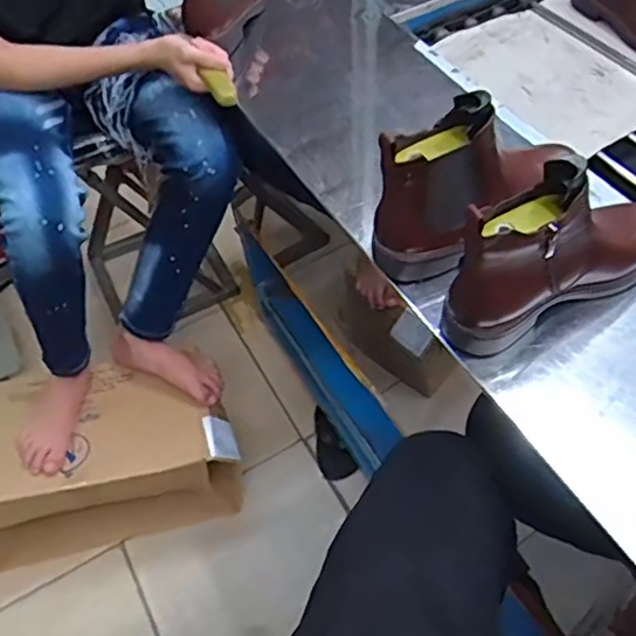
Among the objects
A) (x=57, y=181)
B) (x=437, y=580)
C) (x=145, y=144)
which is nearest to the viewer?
(x=437, y=580)

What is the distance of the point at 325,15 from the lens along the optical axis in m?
1.07

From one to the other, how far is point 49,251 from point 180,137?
242mm

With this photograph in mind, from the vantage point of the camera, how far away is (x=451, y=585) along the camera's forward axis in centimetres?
59.4

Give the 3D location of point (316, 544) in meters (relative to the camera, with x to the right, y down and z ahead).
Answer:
(-0.003, 0.434, 1.334)

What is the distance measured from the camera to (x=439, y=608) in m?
0.58

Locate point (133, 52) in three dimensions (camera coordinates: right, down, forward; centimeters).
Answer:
(-24.9, -36.0, 90.2)

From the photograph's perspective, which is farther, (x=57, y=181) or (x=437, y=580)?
(x=57, y=181)

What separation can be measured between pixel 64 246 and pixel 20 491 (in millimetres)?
452

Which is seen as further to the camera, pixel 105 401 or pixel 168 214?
pixel 105 401

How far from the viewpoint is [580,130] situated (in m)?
0.94

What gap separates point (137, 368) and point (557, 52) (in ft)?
2.86

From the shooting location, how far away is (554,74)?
958mm

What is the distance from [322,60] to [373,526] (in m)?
0.62

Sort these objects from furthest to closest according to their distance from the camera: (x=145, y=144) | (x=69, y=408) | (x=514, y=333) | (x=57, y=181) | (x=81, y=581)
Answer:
(x=81, y=581) > (x=69, y=408) > (x=145, y=144) > (x=57, y=181) > (x=514, y=333)

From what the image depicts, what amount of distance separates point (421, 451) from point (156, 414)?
25.21 inches

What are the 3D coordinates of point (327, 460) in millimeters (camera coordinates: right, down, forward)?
(21, 283, 1376)

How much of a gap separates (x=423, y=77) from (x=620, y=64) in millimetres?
337

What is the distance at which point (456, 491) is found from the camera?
0.65m

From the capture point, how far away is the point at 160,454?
1.17 metres

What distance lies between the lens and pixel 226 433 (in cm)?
118.6

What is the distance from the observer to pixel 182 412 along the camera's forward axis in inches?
47.08

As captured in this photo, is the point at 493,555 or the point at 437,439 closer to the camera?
the point at 493,555
